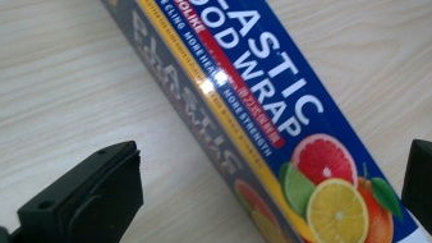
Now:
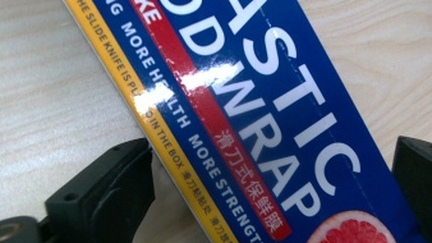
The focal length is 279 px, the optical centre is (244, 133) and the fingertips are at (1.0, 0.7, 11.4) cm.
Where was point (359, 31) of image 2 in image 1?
[325, 38]
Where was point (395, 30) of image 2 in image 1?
[352, 36]
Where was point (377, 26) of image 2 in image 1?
[338, 34]
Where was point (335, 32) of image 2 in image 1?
[308, 40]
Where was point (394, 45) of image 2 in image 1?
[352, 47]
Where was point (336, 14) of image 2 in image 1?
[307, 27]
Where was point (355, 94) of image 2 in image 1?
[327, 82]
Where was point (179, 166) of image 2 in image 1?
[219, 107]
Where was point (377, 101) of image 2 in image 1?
[343, 87]
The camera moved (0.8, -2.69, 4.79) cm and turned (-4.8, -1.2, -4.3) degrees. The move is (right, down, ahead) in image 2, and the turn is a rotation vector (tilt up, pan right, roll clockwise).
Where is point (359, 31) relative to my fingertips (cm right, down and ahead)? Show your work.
Match in image 1: (325, 38)
Lens distortion: small
With the camera's turn undone = (325, 38) rotated by (4.8, 1.2, 4.3) degrees = (342, 17)
Disparity in x = 342 - 359 = -17 px
Pixels from centre = 342 - 244 = 98 px
Depth = (focal length * move right - pixels from centre * move ahead) / disparity = (279 * 0.8 - 98 * 4.79) / (-17) = (223.2 - 469.42) / (-17) = -246.22 / (-17) = 14.5 cm
Right of the camera ≈ 6.1 cm
Down from the camera ≈ -5.4 cm
Offset = (right, down, depth) - fingertips = (6.1, -5.4, 14.5) - (1.0, 0.7, 11.4) = (5.1, -6.1, 3.1) cm
Between the fingers? no
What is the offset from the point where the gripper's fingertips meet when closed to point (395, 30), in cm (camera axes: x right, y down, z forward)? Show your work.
Match in image 1: (352, 36)
Lens distortion: small
With the camera's turn undone = (352, 36) rotated by (4.8, 1.2, 4.3) degrees = (371, 17)
Disparity in x = 371 - 395 = -24 px
Pixels from centre = 371 - 244 = 127 px
Depth = (focal length * move right - pixels from centre * move ahead) / disparity = (279 * 0.8 - 127 * 4.79) / (-24) = (223.2 - 608.33) / (-24) = -385.13 / (-24) = 16.0 cm
Right of the camera ≈ 8.8 cm
Down from the camera ≈ -6.0 cm
Offset = (right, down, depth) - fingertips = (8.8, -6.0, 16.0) - (1.0, 0.7, 11.4) = (7.8, -6.7, 4.6) cm
Between the fingers? no
